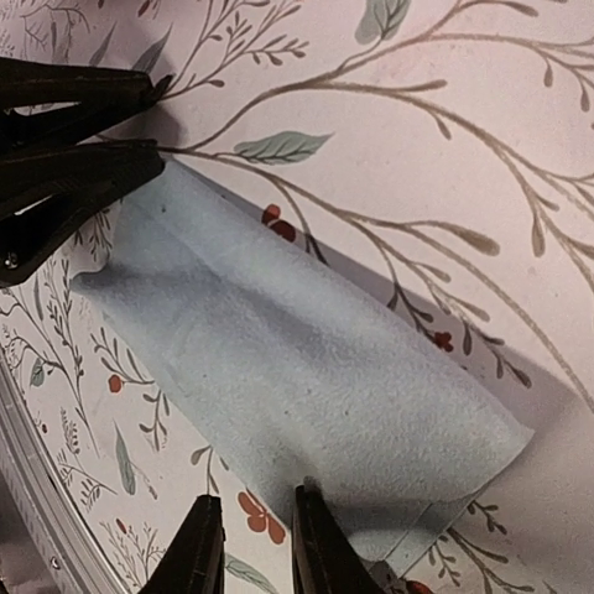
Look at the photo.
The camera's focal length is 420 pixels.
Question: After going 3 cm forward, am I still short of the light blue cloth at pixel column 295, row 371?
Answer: No.

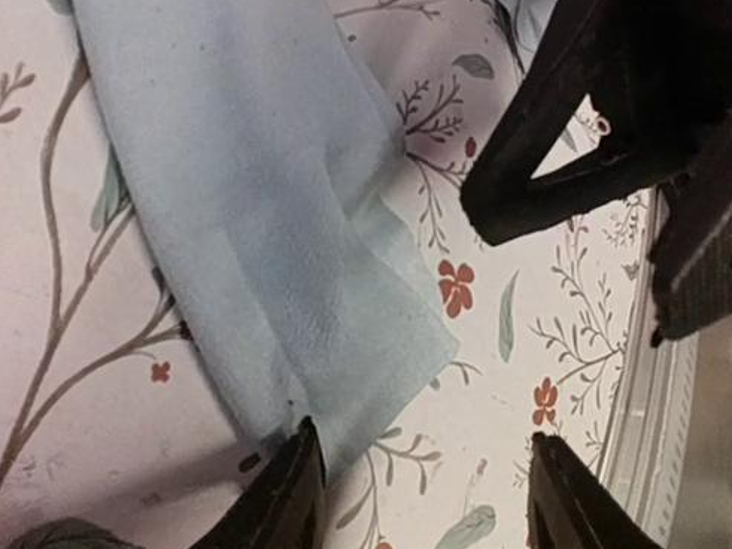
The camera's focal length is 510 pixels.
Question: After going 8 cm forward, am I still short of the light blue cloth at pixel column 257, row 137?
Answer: No.

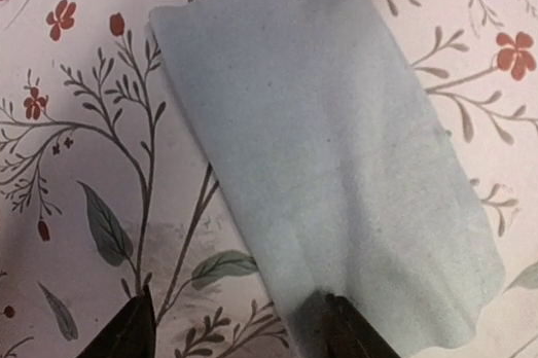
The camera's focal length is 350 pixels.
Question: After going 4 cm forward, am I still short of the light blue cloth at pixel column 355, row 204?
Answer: No.

